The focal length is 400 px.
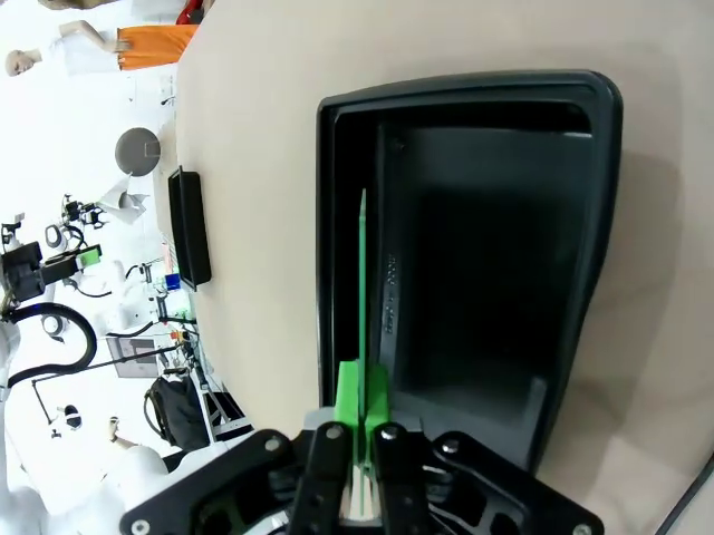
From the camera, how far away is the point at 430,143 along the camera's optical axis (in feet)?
0.540

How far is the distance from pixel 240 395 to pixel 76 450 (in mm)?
3238

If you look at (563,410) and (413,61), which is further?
(413,61)

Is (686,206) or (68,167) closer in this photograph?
(686,206)

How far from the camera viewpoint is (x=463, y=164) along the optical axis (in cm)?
15.2

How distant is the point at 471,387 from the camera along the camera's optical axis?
170 mm

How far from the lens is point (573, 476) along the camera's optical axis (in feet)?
0.420

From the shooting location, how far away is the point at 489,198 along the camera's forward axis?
14.5 centimetres

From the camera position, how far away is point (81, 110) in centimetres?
237.4

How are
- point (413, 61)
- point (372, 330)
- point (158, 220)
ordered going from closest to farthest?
point (413, 61) < point (372, 330) < point (158, 220)

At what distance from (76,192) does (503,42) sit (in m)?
3.313

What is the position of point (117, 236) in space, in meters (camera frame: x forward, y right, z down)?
(2.498, -1.725, -0.293)

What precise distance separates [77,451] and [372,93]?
146.94 inches

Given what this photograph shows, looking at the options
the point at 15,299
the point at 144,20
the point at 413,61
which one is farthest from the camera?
the point at 144,20

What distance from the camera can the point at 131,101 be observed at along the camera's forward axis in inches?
101.89

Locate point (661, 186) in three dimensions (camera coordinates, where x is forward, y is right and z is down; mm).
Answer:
(90, 88, -26)

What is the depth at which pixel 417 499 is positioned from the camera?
0.077 meters

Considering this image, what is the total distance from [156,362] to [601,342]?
10.262 feet

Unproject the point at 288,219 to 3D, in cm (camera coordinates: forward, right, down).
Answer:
(30.3, -5.4, -4.5)

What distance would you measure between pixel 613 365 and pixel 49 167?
3.407m

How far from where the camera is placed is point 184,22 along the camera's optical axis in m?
2.331

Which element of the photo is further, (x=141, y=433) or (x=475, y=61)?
(x=141, y=433)

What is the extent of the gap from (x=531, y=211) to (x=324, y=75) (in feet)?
0.531
